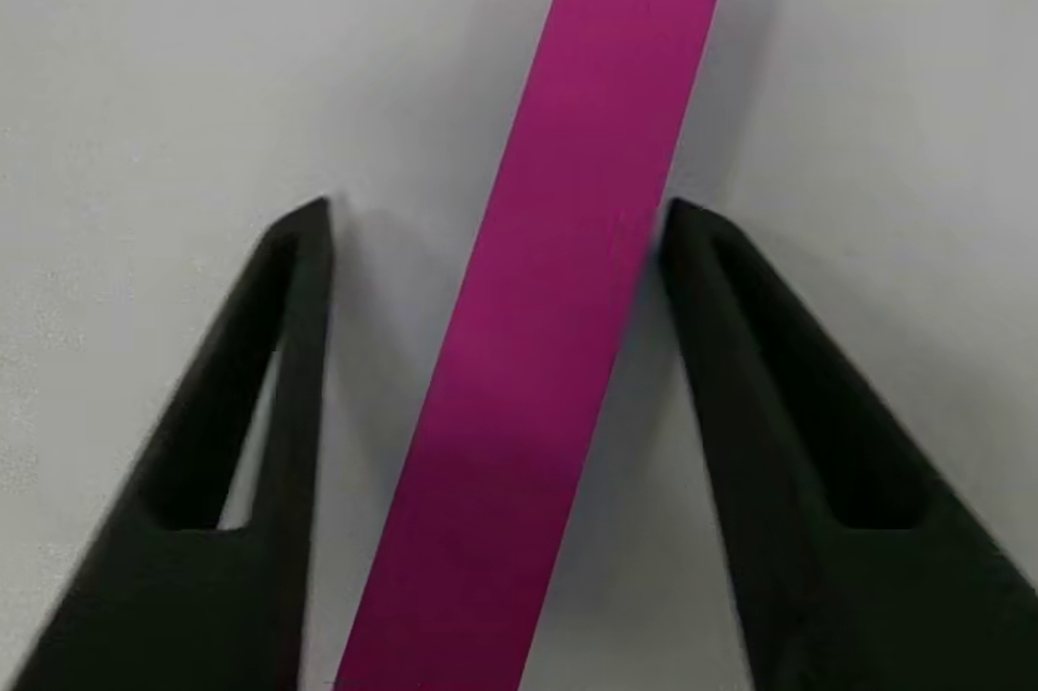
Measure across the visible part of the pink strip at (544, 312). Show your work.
Real size ≈ 1.9 cm
Edge pixels: (462, 288), (621, 336)
Size in the image = √((621 − 462)² + (336 − 288)²) = 166 px
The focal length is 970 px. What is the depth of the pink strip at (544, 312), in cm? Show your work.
Depth = focal length × real size / size in the image = 970 × 1.9 / 166 = 11.1 cm
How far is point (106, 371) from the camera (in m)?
0.124
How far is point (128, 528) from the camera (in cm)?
8.9
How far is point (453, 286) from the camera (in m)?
0.125
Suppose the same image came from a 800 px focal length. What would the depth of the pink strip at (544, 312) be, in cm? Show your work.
Depth = focal length × real size / size in the image = 800 × 1.9 / 166 = 9.2 cm
